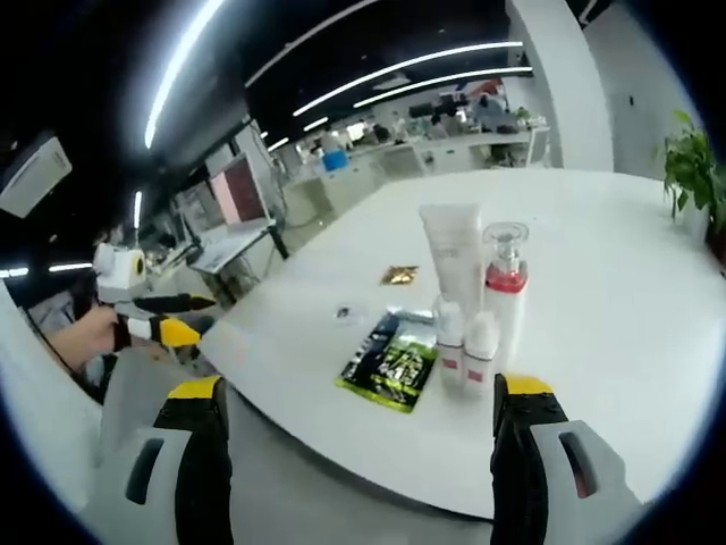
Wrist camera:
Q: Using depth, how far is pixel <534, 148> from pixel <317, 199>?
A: 9.7 ft
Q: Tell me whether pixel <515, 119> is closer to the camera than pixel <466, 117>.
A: yes
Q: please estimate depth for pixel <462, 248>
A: 0.7 ft
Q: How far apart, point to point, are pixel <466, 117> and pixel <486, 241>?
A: 14.1 ft
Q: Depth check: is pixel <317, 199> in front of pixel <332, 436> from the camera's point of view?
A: no
